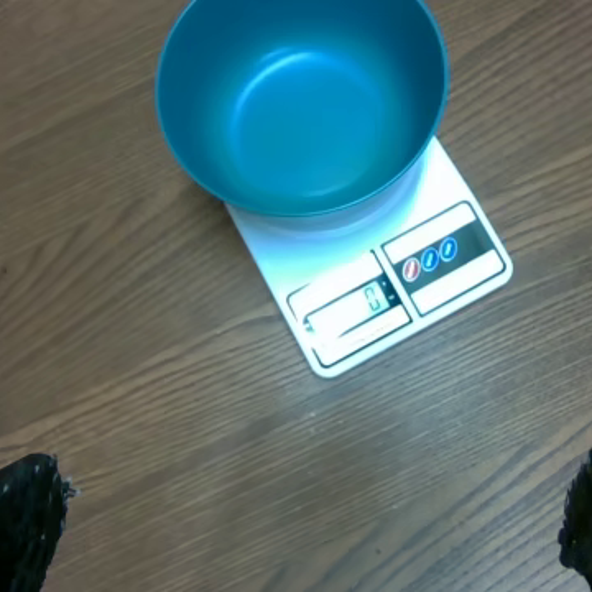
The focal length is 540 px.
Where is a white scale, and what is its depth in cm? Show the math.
Position in the image: (379, 265)
Endpoints: (275, 296), (470, 194)
Size in the image = sqrt((470 - 275)^2 + (296 - 194)^2) = 220 px
True size: about 15.0 cm
Depth = focal length * true size / size in the image = 540 * 15.0 / 220 = 36.8 cm
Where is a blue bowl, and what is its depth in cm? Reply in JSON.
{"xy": [306, 81], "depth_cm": 37.0}
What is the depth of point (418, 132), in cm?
33.2
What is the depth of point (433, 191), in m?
0.365
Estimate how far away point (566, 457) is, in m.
0.347
